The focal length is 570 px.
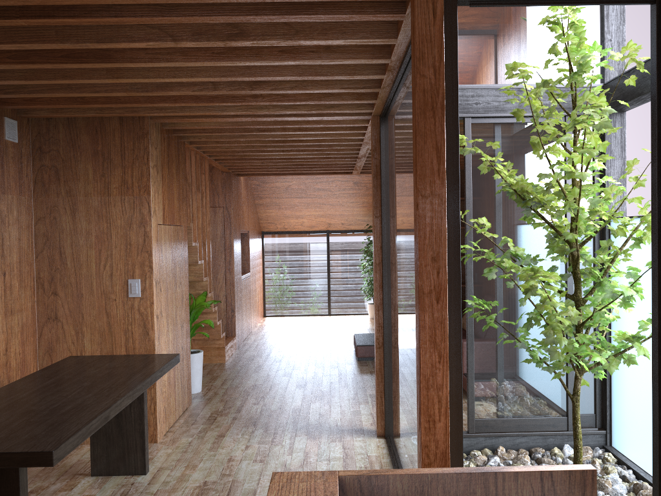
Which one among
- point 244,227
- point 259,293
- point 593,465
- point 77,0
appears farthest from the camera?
point 259,293

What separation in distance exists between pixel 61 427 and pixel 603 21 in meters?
4.18

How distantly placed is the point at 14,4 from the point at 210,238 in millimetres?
4160

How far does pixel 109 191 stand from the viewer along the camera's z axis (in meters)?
4.02

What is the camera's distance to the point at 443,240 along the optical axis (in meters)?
1.99

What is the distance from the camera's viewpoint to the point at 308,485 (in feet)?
3.86

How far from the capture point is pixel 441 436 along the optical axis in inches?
79.0

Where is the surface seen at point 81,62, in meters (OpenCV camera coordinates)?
(-1.24, -0.90, 2.74)

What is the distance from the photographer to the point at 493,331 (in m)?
4.13

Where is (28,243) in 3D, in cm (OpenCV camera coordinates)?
(-215, -5, 394)

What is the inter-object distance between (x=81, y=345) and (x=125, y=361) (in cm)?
79

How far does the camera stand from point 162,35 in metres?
2.46

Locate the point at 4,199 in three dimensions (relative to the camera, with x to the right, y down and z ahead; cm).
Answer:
(-215, -33, 367)

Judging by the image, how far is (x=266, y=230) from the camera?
34.0ft

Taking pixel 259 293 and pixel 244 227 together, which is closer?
pixel 244 227

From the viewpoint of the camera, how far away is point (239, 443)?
13.2 ft

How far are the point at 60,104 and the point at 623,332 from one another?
3.58m

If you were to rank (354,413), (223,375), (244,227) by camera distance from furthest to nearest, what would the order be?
(244,227)
(223,375)
(354,413)

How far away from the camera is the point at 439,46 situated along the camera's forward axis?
6.47 ft

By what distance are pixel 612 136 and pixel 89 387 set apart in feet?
12.2

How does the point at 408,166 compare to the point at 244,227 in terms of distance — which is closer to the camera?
the point at 408,166

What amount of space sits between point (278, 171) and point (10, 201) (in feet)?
13.0

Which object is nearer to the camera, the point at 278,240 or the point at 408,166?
the point at 408,166
